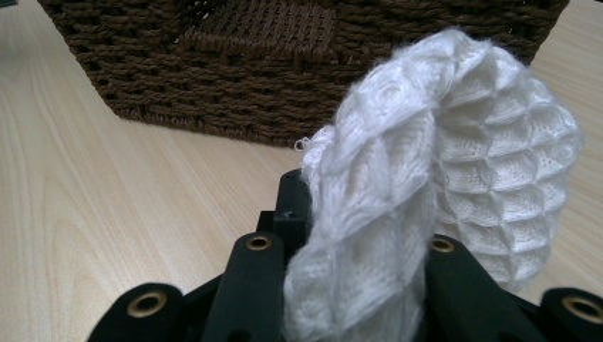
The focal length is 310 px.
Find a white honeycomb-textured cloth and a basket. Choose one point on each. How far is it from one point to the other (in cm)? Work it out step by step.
White honeycomb-textured cloth: at (455, 154), depth ≈ 9.0 cm
Basket: at (238, 69), depth ≈ 17.3 cm
Gap across the image ≈ 9.6 cm
Depth gap = 17.3 - 9.0 = 8.3 cm
Distance = sqrt(gap across the image^2 + depth gap^2) = sqrt(9.6^2 + 8.3^2) = 12.7 cm
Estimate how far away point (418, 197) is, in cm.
6.4
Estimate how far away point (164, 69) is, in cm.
18.5
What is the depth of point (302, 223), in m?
0.085
